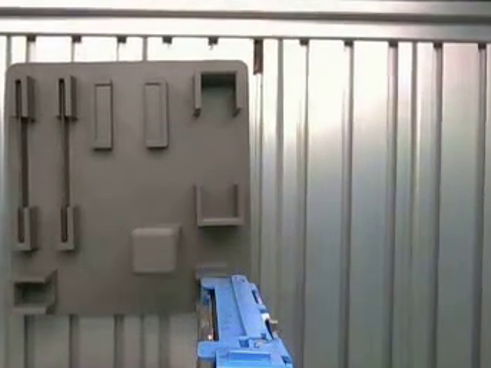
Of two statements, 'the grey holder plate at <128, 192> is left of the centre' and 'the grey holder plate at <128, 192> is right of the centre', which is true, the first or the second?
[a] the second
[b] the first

b

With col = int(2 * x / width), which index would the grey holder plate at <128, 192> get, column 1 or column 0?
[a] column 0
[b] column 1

a

